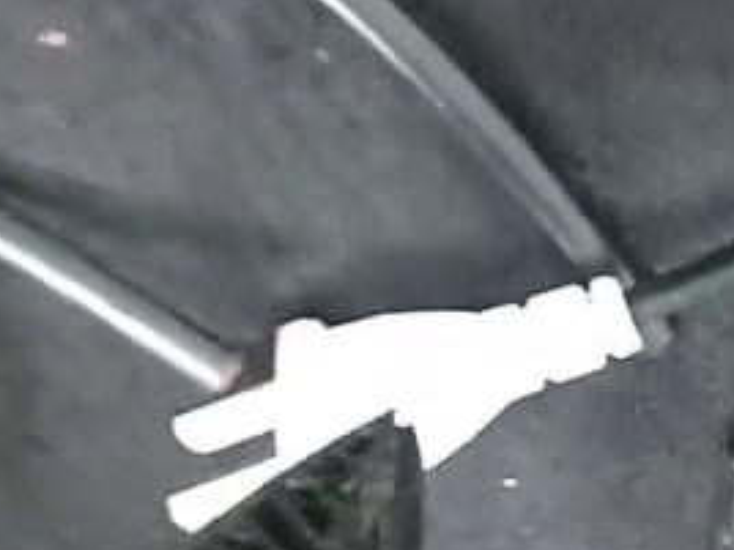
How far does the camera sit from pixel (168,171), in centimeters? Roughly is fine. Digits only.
14
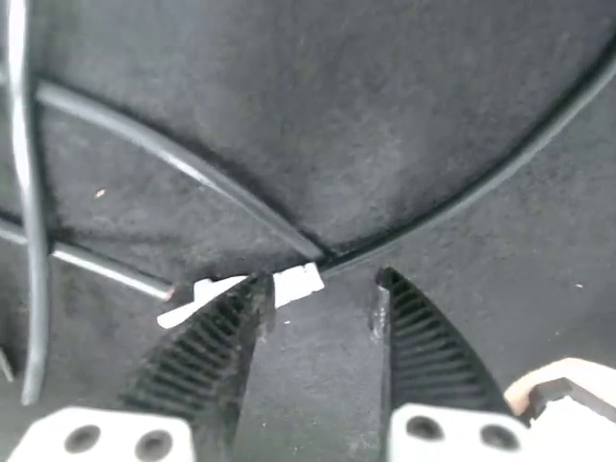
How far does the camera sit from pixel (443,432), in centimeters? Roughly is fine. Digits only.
7
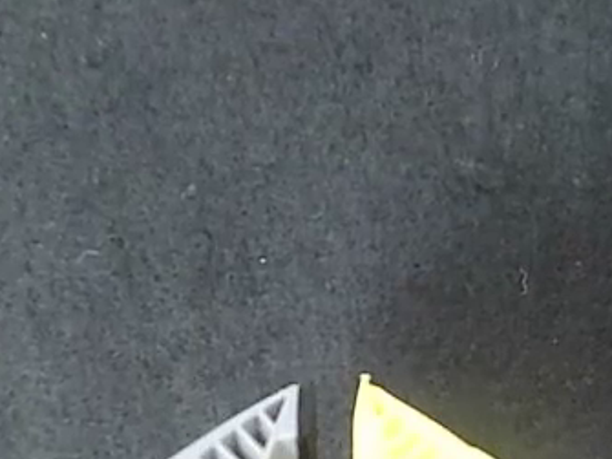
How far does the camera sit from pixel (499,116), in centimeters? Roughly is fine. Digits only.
14
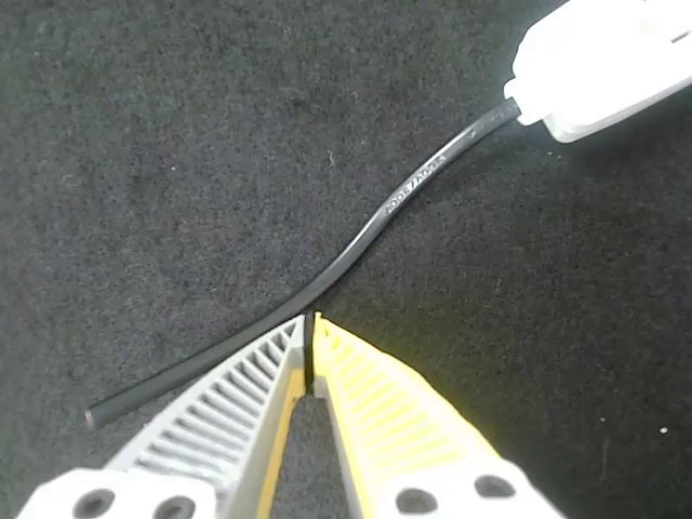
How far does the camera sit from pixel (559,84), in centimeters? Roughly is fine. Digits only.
12
